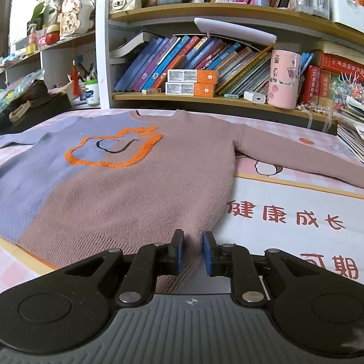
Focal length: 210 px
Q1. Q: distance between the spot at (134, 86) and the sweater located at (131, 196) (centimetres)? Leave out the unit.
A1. 58.5

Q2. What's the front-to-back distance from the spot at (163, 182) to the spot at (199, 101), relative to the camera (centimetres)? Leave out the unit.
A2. 33.3

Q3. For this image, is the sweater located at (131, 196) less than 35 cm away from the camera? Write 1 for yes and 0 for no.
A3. 1

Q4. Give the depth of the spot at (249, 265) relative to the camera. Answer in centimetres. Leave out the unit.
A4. 7.3

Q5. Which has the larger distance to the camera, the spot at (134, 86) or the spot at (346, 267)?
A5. spot at (134, 86)

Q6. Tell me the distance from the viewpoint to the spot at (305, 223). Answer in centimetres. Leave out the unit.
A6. 18.6

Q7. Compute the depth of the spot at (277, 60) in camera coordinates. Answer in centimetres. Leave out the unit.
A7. 44.3

